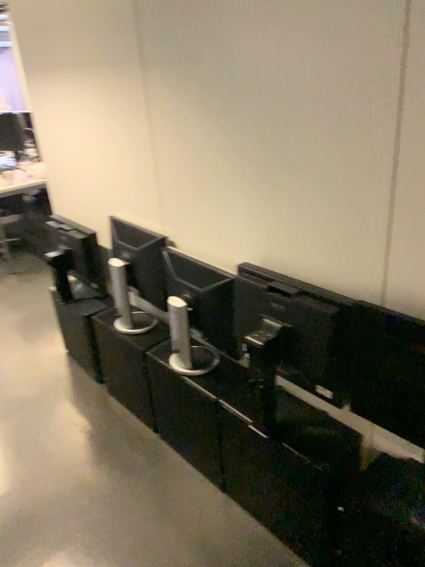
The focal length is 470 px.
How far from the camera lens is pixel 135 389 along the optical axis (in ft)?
7.30

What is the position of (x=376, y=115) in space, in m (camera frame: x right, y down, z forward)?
(0.39, -0.38, 1.11)

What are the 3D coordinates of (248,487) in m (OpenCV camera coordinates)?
(0.13, 0.77, 1.73)

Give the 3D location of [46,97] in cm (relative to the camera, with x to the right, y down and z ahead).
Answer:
(-85, -93, 243)

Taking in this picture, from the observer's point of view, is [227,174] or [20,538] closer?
[227,174]

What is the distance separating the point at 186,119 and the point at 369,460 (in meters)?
1.25

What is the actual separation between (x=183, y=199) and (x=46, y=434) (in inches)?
52.2

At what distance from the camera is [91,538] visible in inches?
67.7

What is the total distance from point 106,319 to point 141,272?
0.43 m

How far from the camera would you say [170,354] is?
1911 mm

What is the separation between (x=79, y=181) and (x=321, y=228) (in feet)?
4.94

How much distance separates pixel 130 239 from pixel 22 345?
1403 millimetres

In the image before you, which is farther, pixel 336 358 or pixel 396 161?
pixel 336 358

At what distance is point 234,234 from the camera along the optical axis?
64.8 inches

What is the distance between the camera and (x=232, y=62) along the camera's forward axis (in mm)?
1389

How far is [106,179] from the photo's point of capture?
2.20 m

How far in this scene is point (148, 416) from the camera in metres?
2.22

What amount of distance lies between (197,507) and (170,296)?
82cm

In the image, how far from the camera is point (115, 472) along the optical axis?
2006 millimetres

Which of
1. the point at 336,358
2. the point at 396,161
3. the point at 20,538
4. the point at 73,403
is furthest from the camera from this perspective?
the point at 73,403

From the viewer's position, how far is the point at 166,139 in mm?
1761

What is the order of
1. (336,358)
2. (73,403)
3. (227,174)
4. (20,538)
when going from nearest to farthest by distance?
(336,358)
(227,174)
(20,538)
(73,403)

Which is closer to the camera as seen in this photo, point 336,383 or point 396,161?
point 396,161
